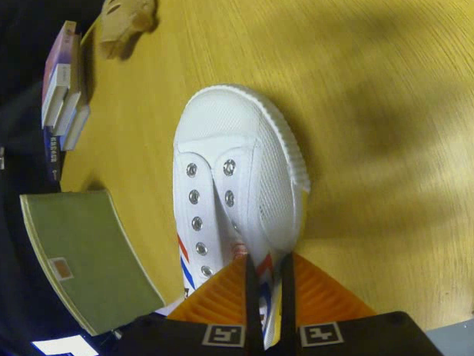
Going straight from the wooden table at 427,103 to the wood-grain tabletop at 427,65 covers 34 millimetres.
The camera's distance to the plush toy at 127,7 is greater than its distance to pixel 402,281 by 117 millimetres.
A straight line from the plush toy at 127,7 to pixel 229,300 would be 430 millimetres long.
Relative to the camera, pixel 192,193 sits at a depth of 154 millimetres.
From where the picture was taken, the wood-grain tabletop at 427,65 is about 122 millimetres away.
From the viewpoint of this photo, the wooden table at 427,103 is 129 millimetres away.
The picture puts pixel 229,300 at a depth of 99 millimetres.
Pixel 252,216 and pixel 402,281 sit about 148 millimetres from each other.
